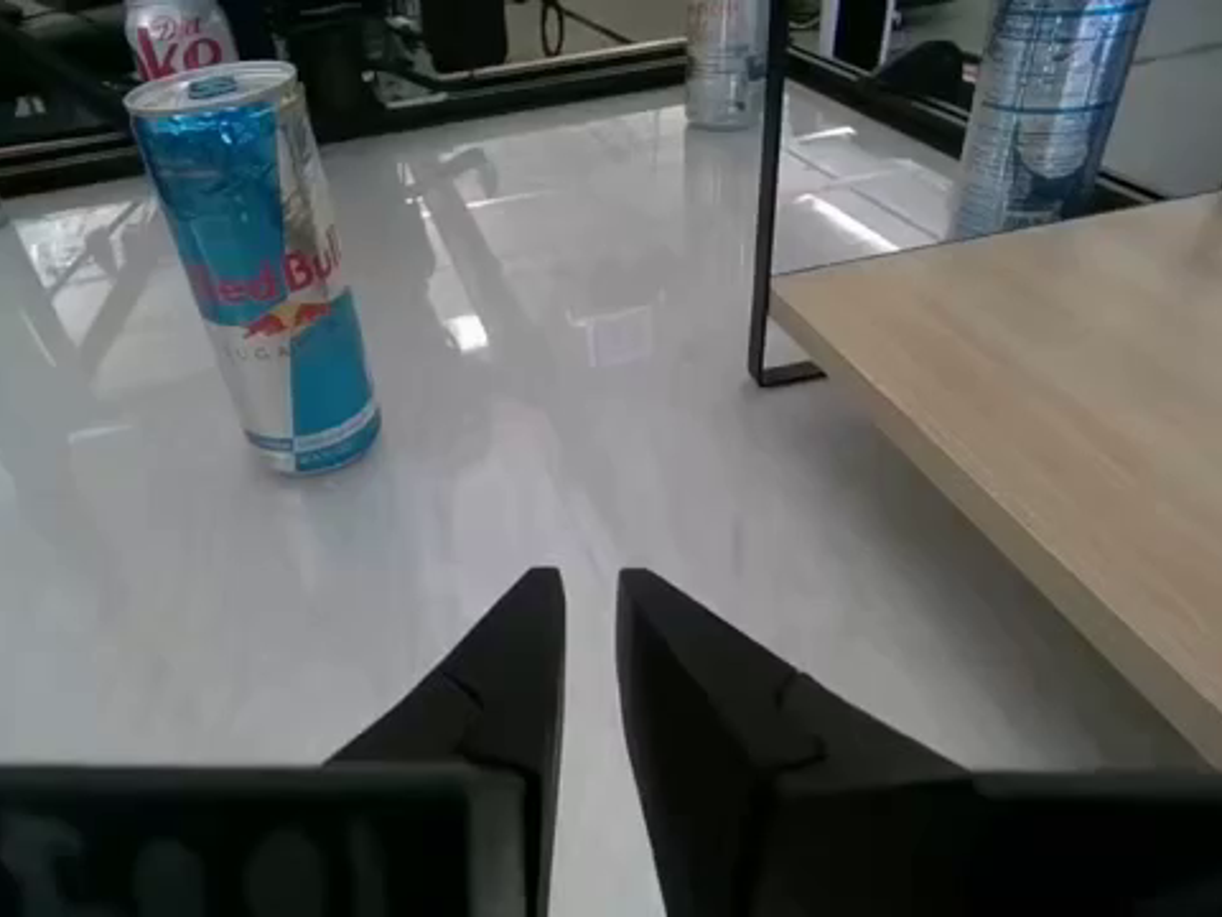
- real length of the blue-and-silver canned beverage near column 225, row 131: 138 millimetres
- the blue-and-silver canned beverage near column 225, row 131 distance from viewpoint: 235 millimetres
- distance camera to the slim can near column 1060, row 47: 320 millimetres
